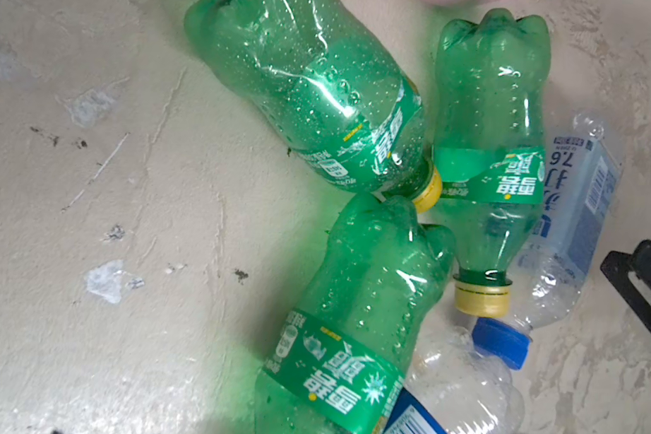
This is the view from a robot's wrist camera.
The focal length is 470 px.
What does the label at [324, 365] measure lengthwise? 5.6 centimetres
